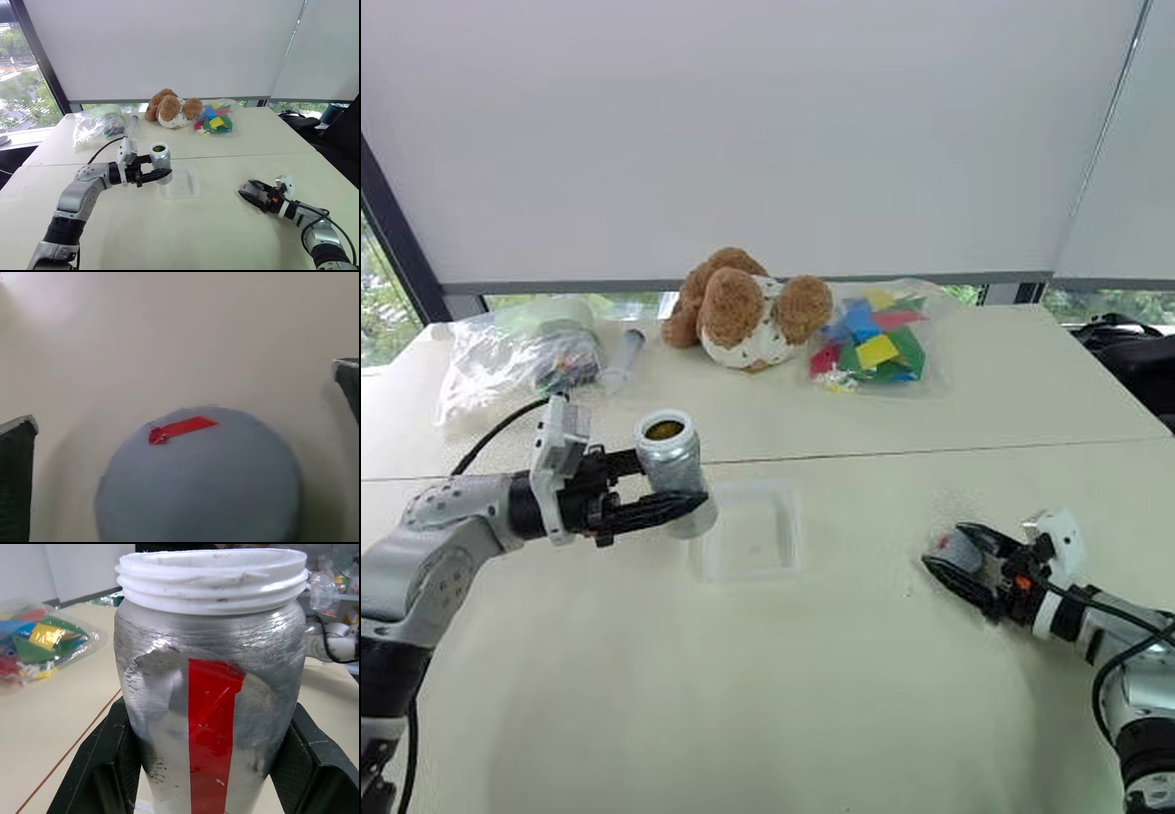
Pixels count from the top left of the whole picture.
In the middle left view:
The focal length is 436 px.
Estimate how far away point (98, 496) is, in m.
0.098
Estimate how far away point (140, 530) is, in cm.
8.5
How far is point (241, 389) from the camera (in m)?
0.122
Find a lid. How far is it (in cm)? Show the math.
Pixel: (199, 496)
Edges: (96, 517), (302, 484)
Apparent size = √((302 - 96)² + (517 - 484)²) = 209 px
Actual size ≈ 4.3 cm
Distance from the camera = focal length × actual size / apparent size = 436 × 4.3 / 209 = 9.0 cm
